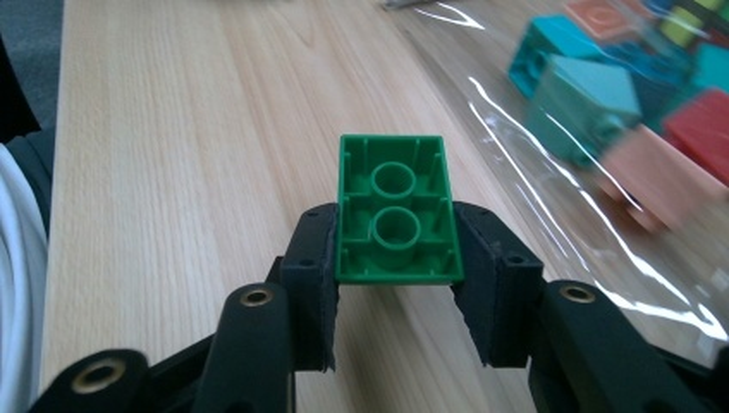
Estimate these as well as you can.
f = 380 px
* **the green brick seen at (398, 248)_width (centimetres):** 2.8
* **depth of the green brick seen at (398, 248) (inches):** 3.3
